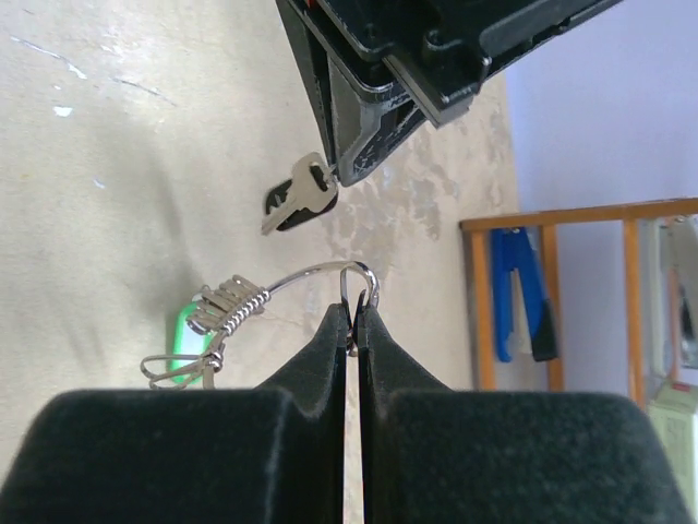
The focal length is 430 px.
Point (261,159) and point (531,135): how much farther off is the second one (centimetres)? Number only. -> 25.4
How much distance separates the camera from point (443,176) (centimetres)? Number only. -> 42.7
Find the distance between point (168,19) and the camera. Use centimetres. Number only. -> 24.2
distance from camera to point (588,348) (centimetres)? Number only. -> 55.3
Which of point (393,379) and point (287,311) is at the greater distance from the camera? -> point (287,311)
